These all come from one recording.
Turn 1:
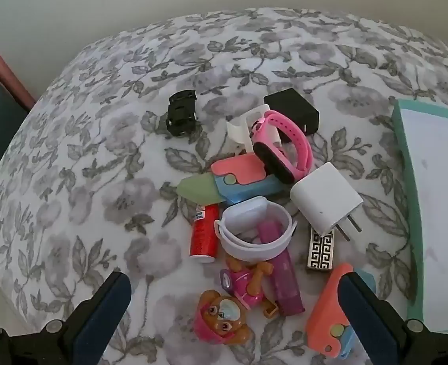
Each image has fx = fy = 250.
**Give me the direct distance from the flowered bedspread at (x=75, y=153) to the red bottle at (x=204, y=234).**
275 millimetres

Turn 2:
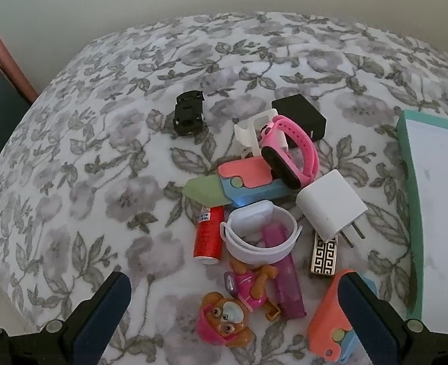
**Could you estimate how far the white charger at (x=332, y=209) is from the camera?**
164 millimetres

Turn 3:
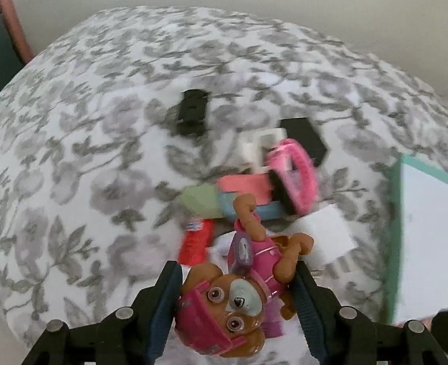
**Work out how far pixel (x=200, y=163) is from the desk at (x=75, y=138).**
186 millimetres

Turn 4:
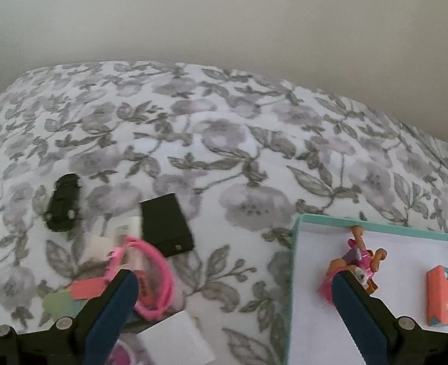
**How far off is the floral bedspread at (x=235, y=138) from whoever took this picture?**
301 millimetres

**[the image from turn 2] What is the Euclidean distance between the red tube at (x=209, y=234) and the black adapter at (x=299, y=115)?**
145 millimetres

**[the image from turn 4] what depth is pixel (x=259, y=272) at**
210 millimetres

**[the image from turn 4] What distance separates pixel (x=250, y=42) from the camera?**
416 millimetres

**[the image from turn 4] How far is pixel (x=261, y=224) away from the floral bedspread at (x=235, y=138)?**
116 millimetres

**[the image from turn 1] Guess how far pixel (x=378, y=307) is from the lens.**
64 millimetres

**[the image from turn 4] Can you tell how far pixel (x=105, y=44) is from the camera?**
477 millimetres

